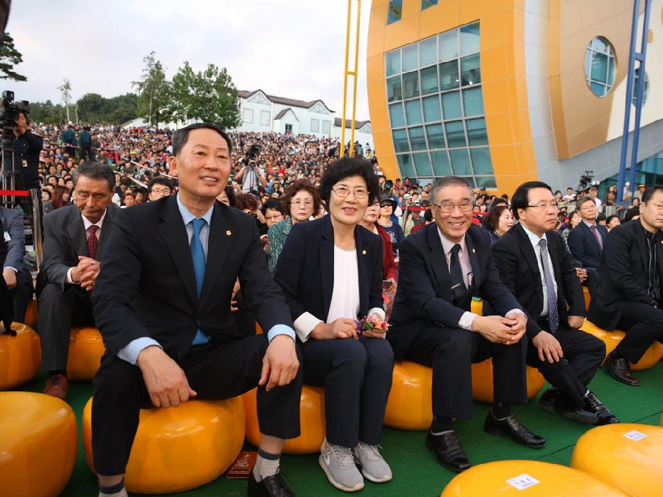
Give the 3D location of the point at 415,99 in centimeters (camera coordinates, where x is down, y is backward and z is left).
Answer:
(-693, -2215, -394)

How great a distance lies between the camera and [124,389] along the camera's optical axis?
6.56ft

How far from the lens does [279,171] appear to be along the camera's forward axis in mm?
21773

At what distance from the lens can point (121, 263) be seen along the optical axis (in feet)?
7.20

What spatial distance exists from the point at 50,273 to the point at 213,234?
5.59 ft

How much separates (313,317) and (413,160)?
21945mm

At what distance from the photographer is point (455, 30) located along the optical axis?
1958 centimetres

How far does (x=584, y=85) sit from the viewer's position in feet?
60.2

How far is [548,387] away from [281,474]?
2.57 meters

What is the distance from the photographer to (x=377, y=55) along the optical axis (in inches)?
914

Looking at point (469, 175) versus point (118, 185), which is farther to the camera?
point (469, 175)

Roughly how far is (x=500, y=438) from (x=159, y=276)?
2341 mm

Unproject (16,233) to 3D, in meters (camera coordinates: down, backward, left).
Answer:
(-0.12, -3.95, 2.59)

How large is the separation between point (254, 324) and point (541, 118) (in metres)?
17.5

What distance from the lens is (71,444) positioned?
2.27 metres

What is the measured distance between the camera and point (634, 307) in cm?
404

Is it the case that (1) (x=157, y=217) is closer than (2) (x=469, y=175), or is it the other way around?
(1) (x=157, y=217)

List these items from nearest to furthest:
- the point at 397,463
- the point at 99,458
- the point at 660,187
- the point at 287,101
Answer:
the point at 99,458, the point at 397,463, the point at 660,187, the point at 287,101

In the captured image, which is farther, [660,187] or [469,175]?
[469,175]

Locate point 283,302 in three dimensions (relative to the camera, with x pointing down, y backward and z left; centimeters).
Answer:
(28, -244, 24)

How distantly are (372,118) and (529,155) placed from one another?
904cm

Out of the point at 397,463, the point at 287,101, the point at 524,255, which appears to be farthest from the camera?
the point at 287,101

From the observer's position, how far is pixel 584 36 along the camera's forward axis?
18.2 metres
